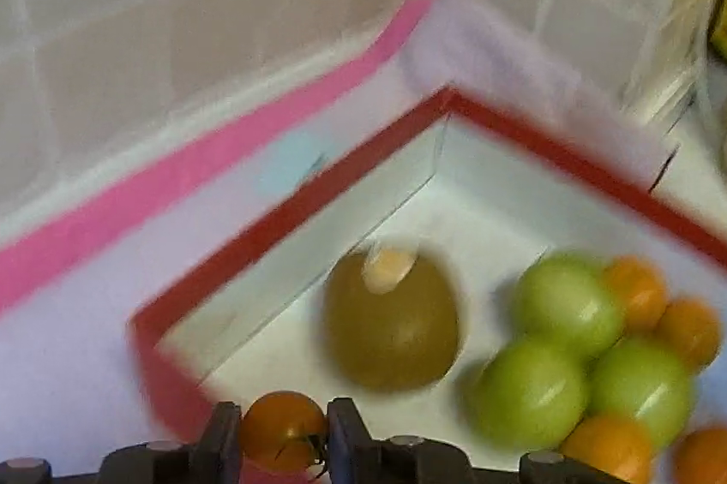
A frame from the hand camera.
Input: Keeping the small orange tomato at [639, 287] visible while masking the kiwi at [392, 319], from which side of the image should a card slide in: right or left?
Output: Left.
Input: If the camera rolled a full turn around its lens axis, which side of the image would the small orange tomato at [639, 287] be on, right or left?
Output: Right.
